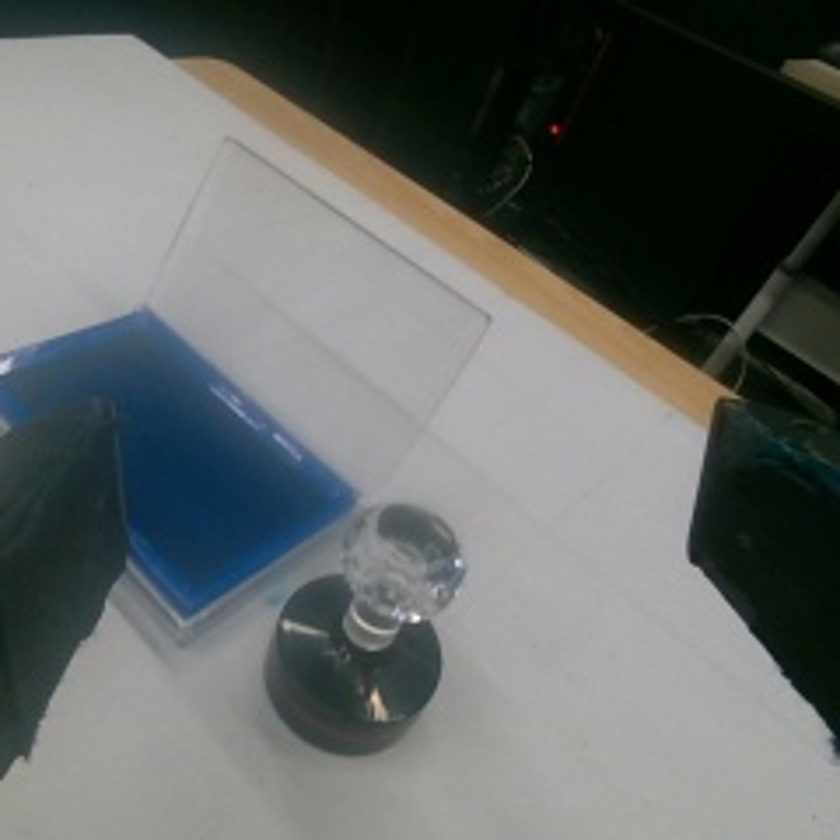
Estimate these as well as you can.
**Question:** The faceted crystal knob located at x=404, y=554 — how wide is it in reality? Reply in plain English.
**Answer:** Roughly 3.1 centimeters.

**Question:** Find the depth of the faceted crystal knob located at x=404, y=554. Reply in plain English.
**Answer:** Maybe 19.9 centimeters.

